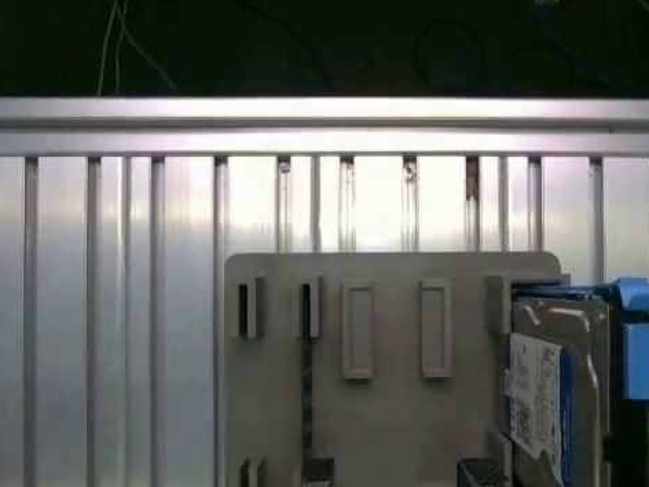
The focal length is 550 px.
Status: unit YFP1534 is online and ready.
In this picture, how far from the camera is the spot at 142,240? Use a full sentence. Answer: The picture puts the spot at 142,240 at a depth of 35.2 cm.
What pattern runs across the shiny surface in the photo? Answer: Parallel straight grooves
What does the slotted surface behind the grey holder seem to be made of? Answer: It seems to be made of bare, silvery metal, probably aluminium.
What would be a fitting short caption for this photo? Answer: Hard drive beside a grey holder on a metal bench
Which has the larger depth value, the spot at 208,326 or the spot at 323,63? Use a full sentence. Answer: Of the two, the spot at 208,326 and the spot at 323,63, the farther is the spot at 323,63.
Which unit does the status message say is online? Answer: YFP1534
From where the camera is, is the grey holder tray at 395,406 the more distant one compared to the disk at 553,390? (yes/no) Answer: yes
